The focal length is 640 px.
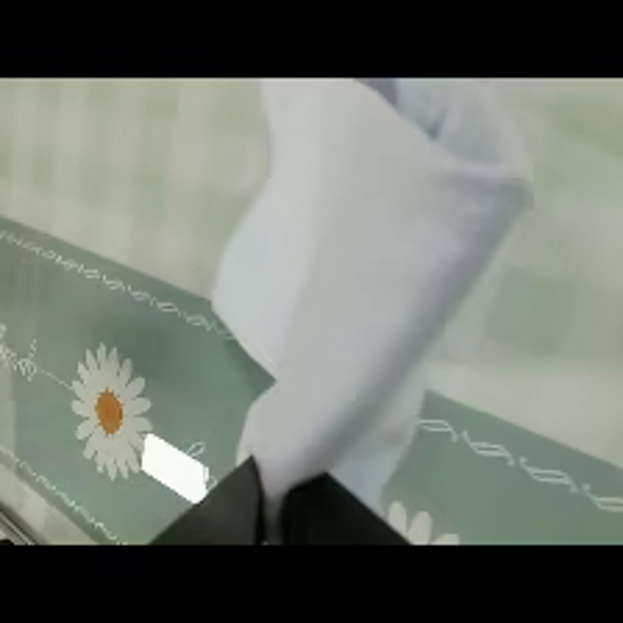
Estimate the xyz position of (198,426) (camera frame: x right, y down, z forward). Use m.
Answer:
(-0.056, 0.063, 0.501)

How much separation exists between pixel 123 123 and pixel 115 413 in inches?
9.77

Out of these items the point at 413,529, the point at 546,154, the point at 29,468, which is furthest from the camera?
the point at 29,468

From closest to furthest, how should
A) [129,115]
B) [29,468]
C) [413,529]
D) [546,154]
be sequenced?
1. [546,154]
2. [413,529]
3. [129,115]
4. [29,468]

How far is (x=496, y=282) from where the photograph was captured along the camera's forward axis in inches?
12.79

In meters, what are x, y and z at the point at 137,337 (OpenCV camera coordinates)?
(-0.112, -0.007, 0.539)

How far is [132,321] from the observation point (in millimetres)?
541

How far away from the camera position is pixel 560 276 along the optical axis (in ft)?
1.000

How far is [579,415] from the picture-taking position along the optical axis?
0.311 metres

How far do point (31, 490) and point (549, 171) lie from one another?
1.984ft

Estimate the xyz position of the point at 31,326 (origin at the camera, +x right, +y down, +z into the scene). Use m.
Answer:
(-0.244, -0.020, 0.653)

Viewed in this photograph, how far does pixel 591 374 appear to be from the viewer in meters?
0.304

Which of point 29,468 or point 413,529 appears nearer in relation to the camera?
point 413,529

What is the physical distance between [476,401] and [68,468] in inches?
17.33

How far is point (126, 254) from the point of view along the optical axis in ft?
1.754

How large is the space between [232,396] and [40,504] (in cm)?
33.4

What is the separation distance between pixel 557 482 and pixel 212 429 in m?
0.253

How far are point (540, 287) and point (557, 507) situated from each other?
114 mm

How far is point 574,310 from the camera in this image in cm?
30.3

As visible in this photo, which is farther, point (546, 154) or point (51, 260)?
point (51, 260)

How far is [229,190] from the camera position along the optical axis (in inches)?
17.53

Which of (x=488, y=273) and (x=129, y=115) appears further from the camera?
(x=129, y=115)

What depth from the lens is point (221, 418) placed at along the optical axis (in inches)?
19.02
